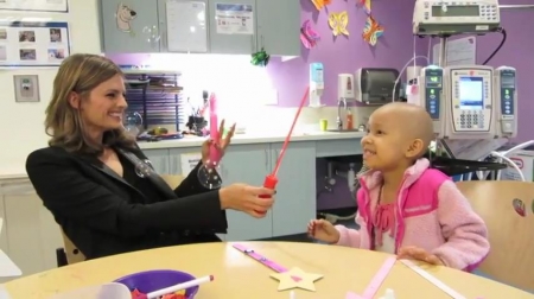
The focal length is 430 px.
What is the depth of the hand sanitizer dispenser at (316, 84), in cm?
382.0
